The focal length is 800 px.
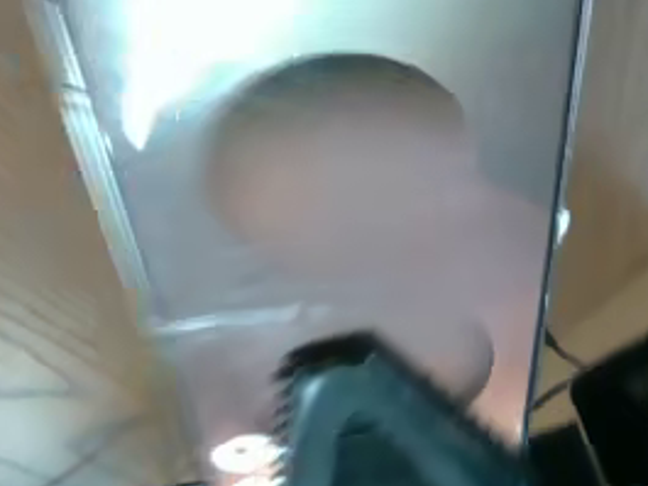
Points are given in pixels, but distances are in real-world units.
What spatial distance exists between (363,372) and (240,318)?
26mm

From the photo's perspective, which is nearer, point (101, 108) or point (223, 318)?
point (101, 108)

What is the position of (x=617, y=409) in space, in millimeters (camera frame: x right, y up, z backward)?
(76, -43, -208)

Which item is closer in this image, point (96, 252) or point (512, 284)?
point (512, 284)

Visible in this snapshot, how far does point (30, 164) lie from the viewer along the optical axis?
1.036 feet

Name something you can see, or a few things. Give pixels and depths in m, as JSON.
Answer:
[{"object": "phone", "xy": [333, 108], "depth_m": 0.119}]

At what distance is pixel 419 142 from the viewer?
0.413 ft

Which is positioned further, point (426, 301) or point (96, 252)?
point (96, 252)

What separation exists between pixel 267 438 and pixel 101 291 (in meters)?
0.251

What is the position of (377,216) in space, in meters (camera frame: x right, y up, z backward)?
(0.009, 0.005, -0.136)

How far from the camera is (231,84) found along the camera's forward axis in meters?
0.114

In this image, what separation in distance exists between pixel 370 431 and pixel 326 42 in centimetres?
8.7

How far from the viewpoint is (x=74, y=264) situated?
379 mm

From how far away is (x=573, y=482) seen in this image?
20.8 cm

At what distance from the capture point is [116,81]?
0.365ft

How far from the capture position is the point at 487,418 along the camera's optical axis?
17.9 centimetres

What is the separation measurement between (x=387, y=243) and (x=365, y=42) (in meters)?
0.041

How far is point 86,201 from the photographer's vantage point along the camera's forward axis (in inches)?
13.86
